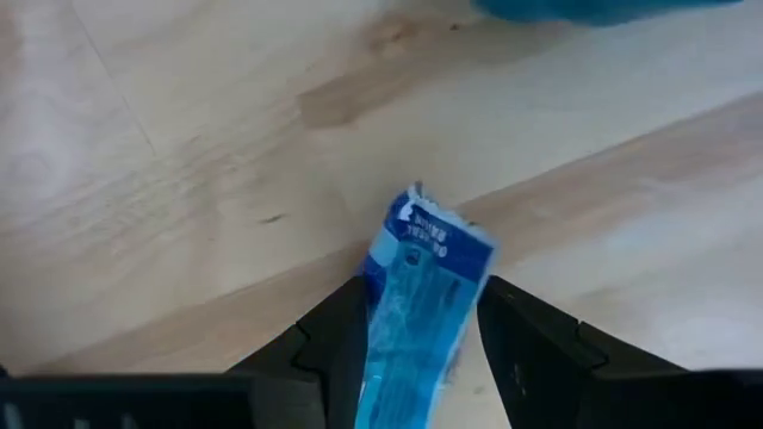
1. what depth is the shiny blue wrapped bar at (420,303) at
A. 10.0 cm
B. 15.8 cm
A.
